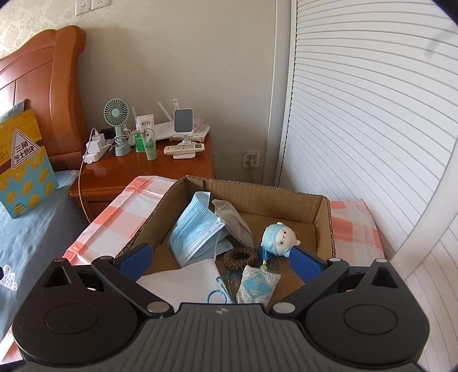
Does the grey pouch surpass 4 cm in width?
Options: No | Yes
No
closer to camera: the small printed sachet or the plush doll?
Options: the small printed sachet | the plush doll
the small printed sachet
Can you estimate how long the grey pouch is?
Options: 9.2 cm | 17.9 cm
9.2 cm
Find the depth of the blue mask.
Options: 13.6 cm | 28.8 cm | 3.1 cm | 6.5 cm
28.8 cm
